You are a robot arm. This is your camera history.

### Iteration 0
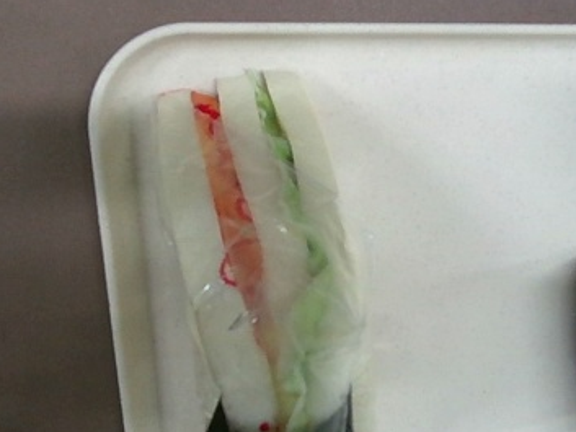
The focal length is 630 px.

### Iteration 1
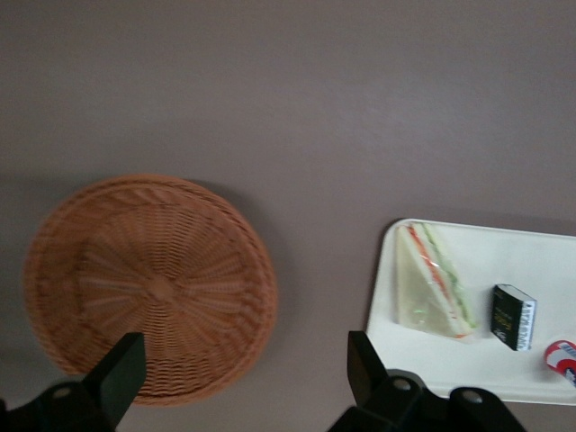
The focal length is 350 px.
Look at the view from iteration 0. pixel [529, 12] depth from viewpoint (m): 0.214
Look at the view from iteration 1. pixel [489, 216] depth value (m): 0.475
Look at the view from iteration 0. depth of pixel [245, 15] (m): 0.215
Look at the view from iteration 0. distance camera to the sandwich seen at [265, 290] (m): 0.150
